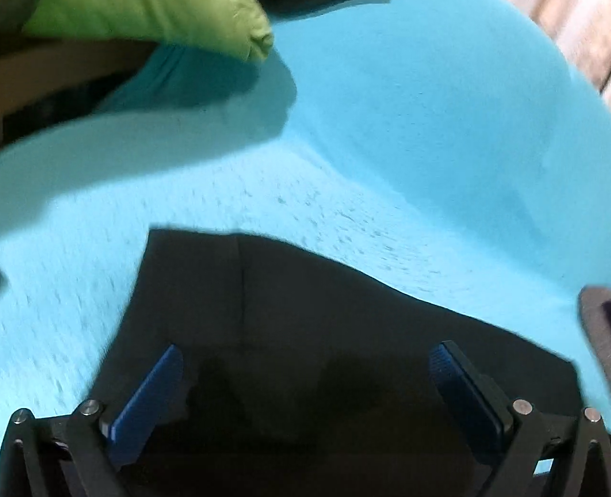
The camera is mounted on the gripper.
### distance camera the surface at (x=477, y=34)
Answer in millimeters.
It's about 331 millimeters away.

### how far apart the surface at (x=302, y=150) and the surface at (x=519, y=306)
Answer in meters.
It's about 0.423 meters.

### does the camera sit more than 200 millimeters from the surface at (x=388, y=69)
Yes

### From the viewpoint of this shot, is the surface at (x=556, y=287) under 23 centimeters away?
No

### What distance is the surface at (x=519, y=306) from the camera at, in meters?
About 0.363 meters from the camera.

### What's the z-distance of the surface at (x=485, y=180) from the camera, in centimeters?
43.8 centimeters.

